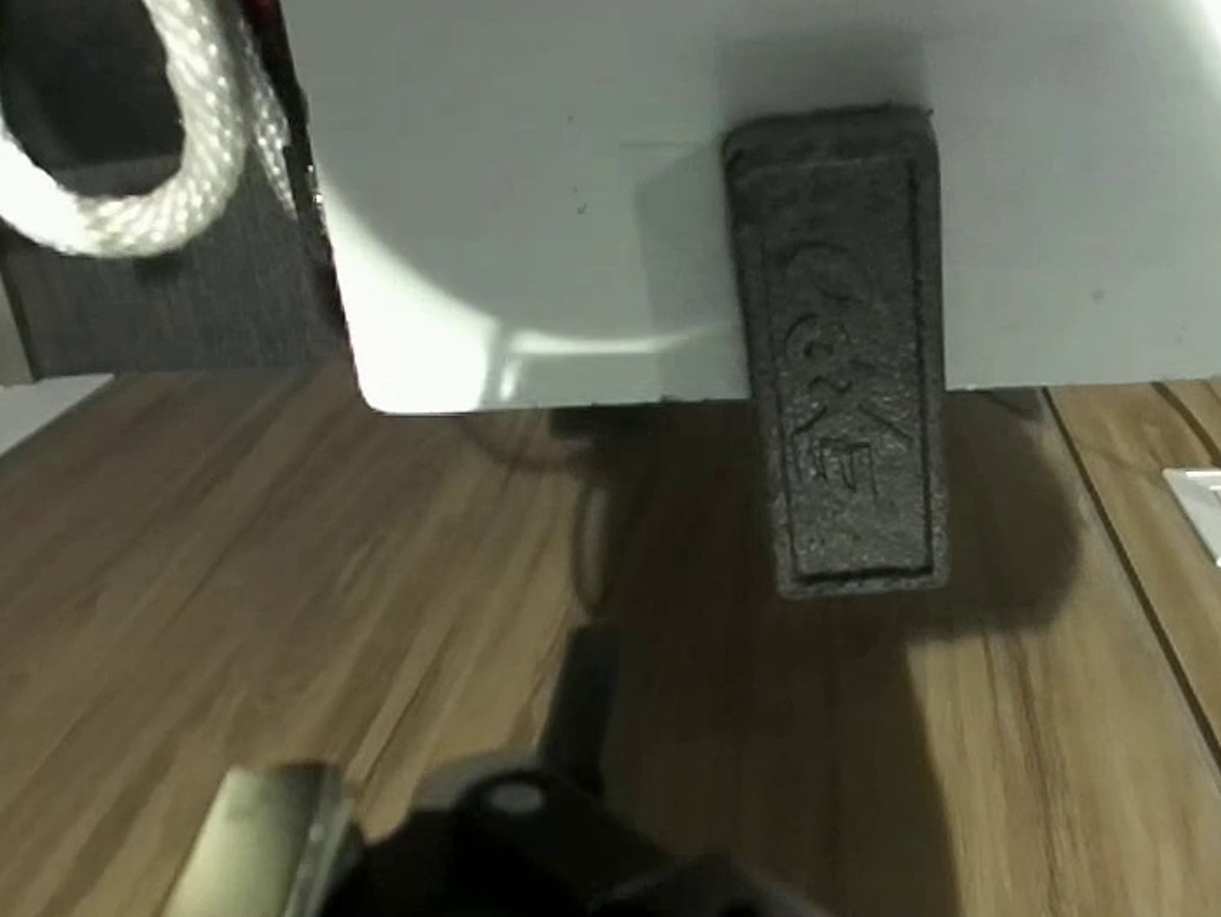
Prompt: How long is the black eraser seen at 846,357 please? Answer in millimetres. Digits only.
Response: 120

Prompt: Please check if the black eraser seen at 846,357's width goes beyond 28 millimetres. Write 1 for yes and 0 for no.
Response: 1

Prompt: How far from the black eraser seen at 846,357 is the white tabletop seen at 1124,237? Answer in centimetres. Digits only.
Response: 8

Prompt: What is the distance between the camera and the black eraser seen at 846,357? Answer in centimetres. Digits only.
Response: 31

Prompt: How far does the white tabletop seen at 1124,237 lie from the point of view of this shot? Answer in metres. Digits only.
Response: 0.32

